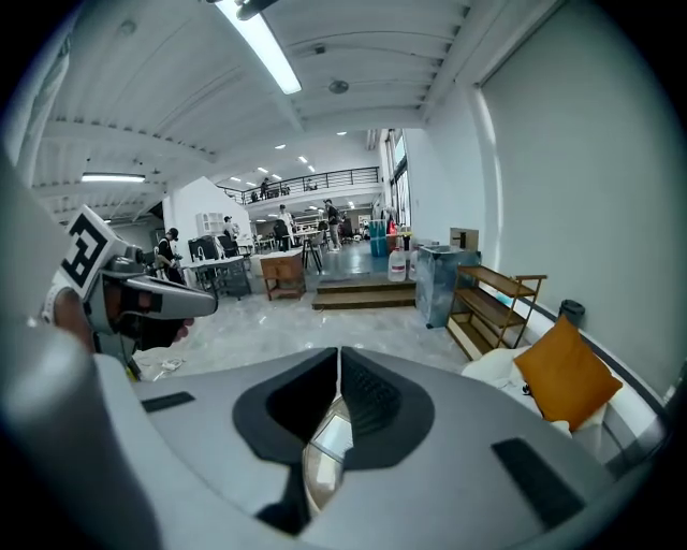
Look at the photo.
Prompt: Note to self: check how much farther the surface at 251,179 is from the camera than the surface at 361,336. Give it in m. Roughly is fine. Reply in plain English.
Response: From the viewpoint, the surface at 251,179 is farther than the surface at 361,336 by approximately 3.2 metres.

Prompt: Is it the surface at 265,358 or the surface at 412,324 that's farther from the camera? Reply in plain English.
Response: Checking the surface at 265,358 against the surface at 412,324, the farther from the camera turns out to be the surface at 412,324.

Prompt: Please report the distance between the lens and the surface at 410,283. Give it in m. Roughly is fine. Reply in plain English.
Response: The surface at 410,283 sits 2.3 metres from the camera.

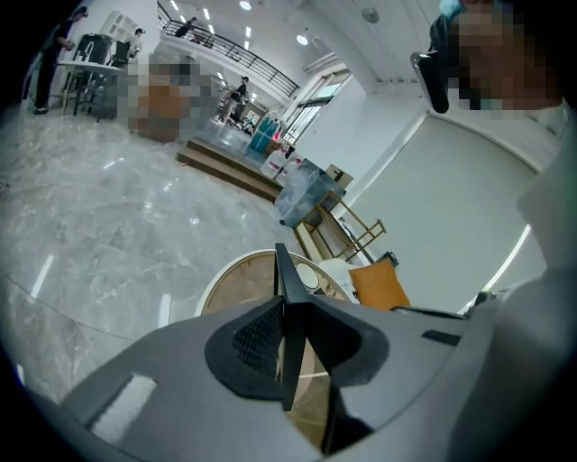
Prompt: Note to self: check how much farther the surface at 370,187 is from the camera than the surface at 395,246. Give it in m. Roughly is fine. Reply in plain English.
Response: From the viewpoint, the surface at 370,187 is farther than the surface at 395,246 by approximately 0.4 metres.

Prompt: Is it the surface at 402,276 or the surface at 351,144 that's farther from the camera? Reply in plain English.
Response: Checking the surface at 402,276 against the surface at 351,144, the farther from the camera turns out to be the surface at 351,144.

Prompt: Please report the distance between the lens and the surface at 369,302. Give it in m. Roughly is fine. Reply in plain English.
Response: The surface at 369,302 sits 0.9 metres from the camera.

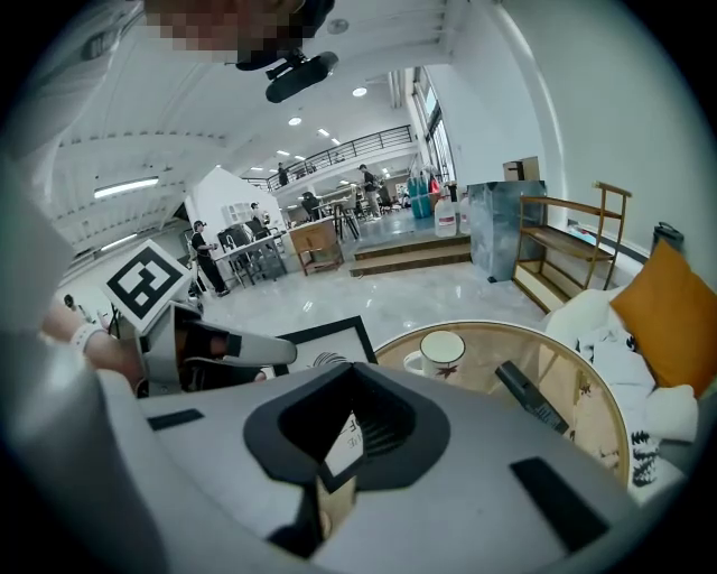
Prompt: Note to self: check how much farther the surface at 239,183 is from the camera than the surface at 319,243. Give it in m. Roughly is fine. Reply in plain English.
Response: From the viewpoint, the surface at 239,183 is farther than the surface at 319,243 by approximately 1.9 metres.

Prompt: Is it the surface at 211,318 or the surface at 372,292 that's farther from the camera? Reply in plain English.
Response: Checking the surface at 211,318 against the surface at 372,292, the farther from the camera turns out to be the surface at 211,318.

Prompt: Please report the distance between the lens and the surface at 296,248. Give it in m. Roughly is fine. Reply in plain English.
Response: The surface at 296,248 sits 2.4 metres from the camera.

